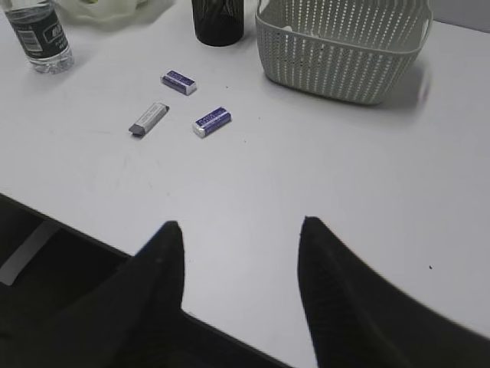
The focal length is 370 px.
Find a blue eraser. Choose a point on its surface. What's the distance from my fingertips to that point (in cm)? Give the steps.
Where the fingertips would meet: pixel (243, 248), depth ≈ 12.1 cm
Blue eraser: pixel (176, 80), depth ≈ 50.5 cm
Forward = object depth − fingertip depth = 50.5 − 12.1 = 38.4 cm
Right of the fingertips ≈ -9.3 cm
Down from the fingertips ≈ -14.5 cm
Distance = √(forward² + right² + down²) = √(38.4² + (-9.3)² + (-14.5)²) = 42.1 cm
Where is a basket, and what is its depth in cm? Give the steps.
Position in the image: (346, 50)
Edge pixels: (259, 52), (419, 52)
Span in pixels = 419 − 259 = 160 px
Physical span ≈ 18.8 cm
Distance from the camera = focal length × physical span / span in pixels = 370 × 18.8 / 160 = 43.5 cm
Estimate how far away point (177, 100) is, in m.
0.498
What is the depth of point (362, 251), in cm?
36.3
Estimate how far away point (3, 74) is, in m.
0.531
